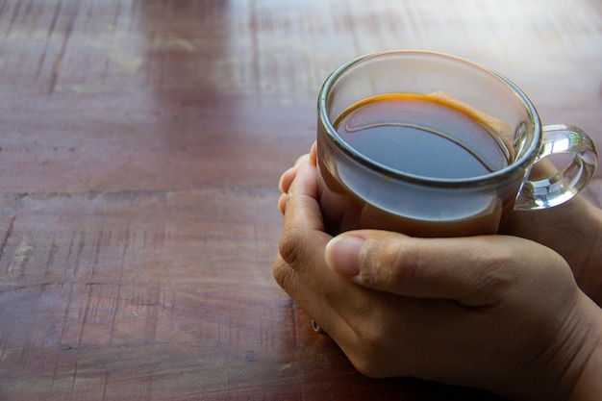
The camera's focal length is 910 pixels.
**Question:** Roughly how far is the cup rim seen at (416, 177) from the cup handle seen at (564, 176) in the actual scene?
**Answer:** 85 mm

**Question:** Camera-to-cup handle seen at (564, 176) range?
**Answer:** 365 mm

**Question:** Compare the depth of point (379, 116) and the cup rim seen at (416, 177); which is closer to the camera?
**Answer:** The cup rim seen at (416, 177)

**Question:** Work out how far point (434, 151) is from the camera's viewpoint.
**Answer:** 368 mm

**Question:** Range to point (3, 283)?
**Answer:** 389 mm

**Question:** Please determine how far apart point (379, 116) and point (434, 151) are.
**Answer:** 30 mm

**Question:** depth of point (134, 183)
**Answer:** 442 mm

